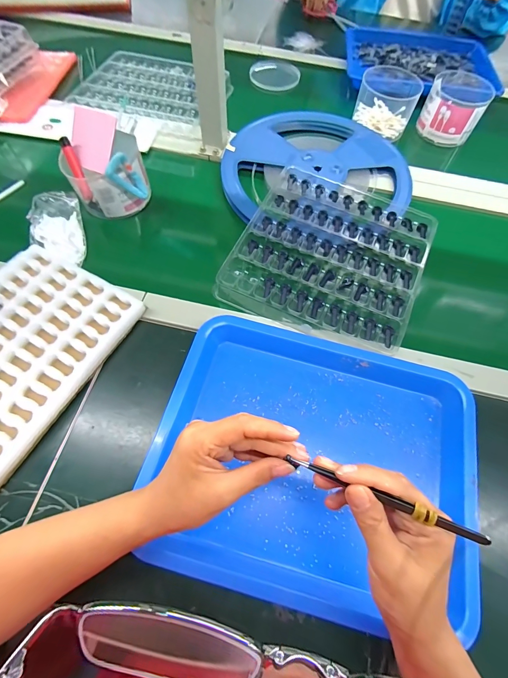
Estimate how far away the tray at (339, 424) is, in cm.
34.9
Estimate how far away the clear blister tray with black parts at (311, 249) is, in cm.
47.1
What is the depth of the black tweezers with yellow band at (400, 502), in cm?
22.2
